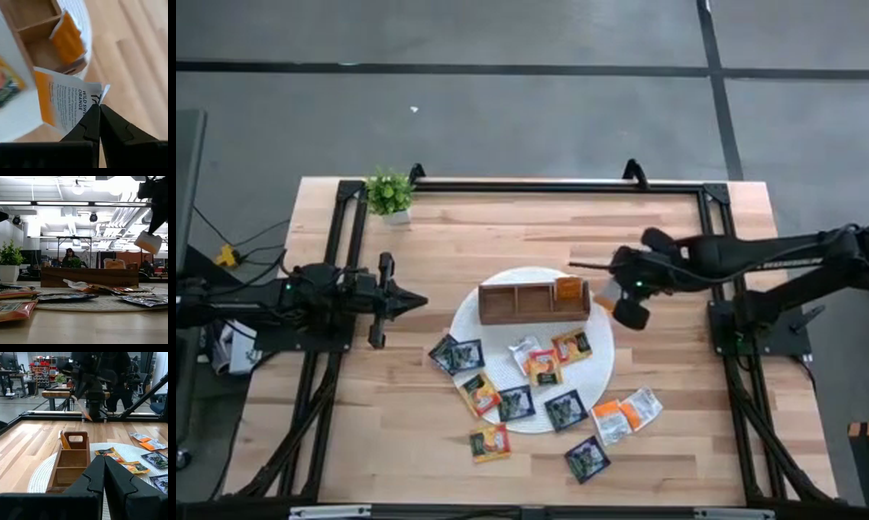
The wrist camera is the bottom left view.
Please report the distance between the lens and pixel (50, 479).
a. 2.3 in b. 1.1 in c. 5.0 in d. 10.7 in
d. 10.7 in
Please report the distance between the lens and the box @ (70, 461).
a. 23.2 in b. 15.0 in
b. 15.0 in
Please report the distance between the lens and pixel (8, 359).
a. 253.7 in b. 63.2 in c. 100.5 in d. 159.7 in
d. 159.7 in
